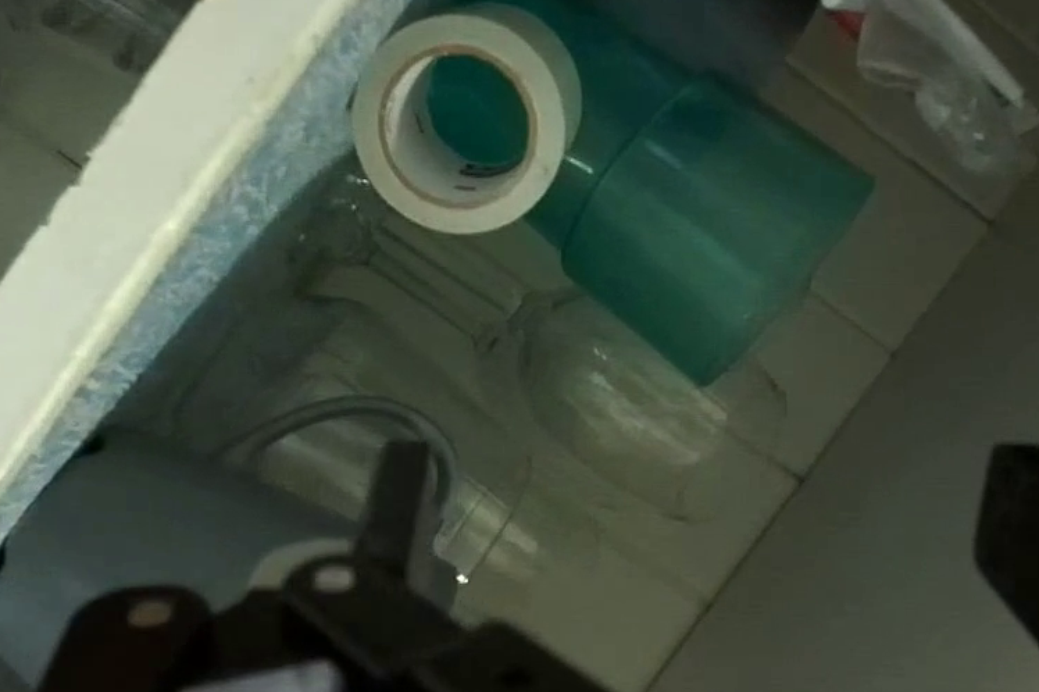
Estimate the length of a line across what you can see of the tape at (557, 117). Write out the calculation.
Physical size ≈ 5.6 cm
Opposite edges: (439, 15), (500, 228)
Apparent size = √((500 − 439)² + (228 − 15)²) = 222 px
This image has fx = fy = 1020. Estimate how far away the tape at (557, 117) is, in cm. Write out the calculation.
Depth = focal length × physical size ÷ apparent size = 1020 × 5.6 ÷ 222 = 25.7 cm
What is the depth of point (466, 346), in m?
0.48
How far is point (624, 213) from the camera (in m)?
0.31
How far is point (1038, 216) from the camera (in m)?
0.50
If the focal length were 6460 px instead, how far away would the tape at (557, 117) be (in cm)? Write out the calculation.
Depth = focal length × physical size ÷ apparent size = 6460 × 5.6 ÷ 222 = 163.0 cm
